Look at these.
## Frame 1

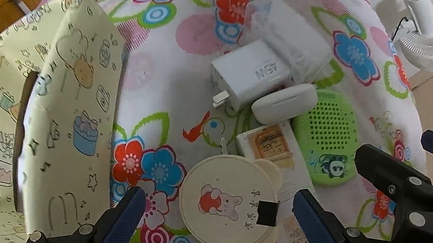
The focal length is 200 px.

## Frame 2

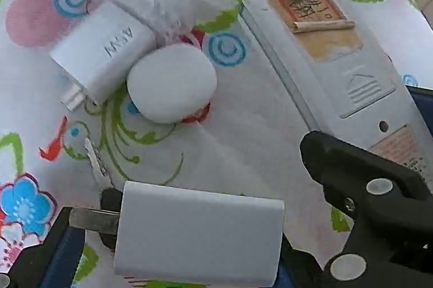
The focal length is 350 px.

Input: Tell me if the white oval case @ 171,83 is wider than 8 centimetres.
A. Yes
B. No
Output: B
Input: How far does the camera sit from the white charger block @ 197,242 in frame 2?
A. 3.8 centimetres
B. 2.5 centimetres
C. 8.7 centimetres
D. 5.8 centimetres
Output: C
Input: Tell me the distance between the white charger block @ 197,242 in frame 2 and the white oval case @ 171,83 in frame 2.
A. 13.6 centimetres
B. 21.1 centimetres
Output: A
